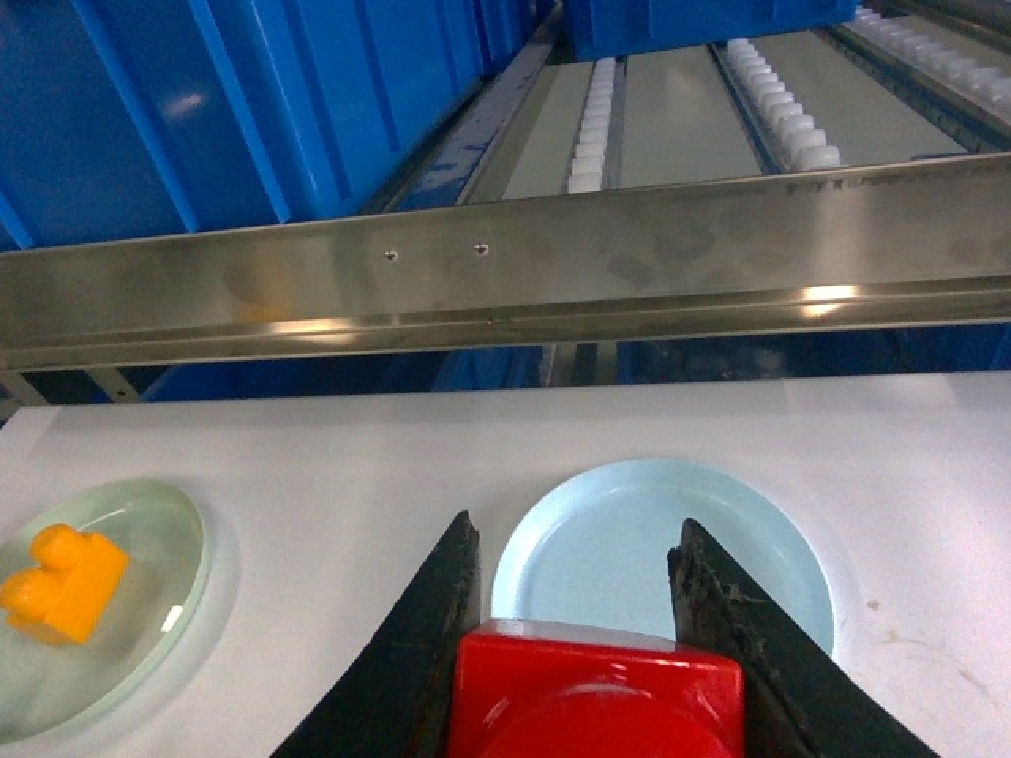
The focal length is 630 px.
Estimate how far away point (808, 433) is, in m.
0.435
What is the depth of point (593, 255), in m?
0.369
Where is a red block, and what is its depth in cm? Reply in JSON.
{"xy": [597, 697], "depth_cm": 6.7}
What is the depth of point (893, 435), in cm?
42.3
